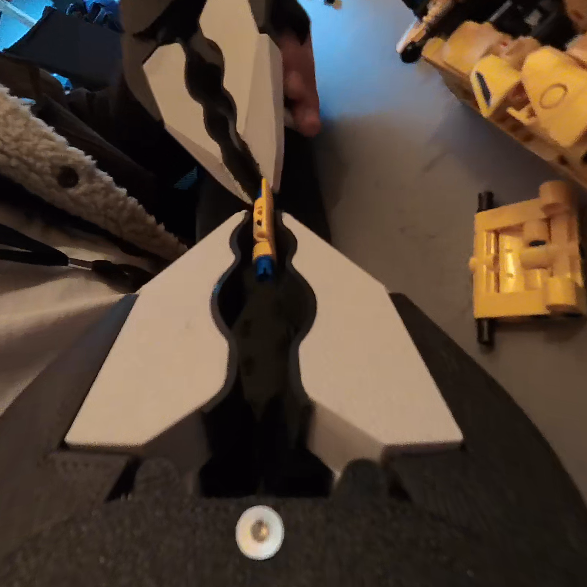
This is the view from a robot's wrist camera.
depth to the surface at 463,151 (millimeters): 172
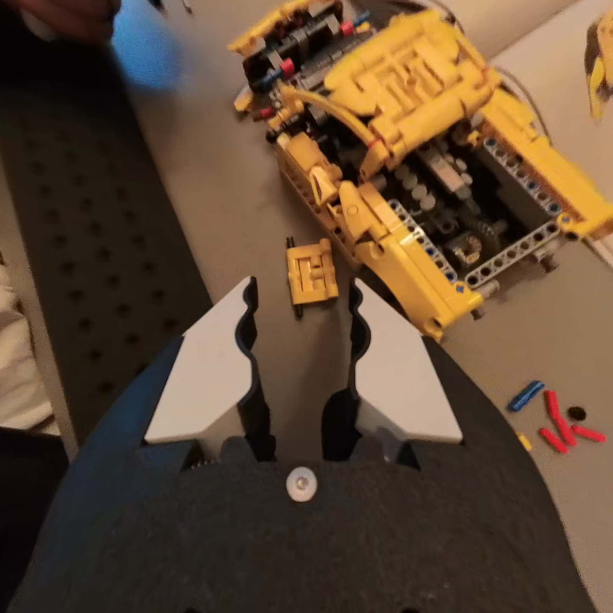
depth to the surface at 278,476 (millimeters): 51
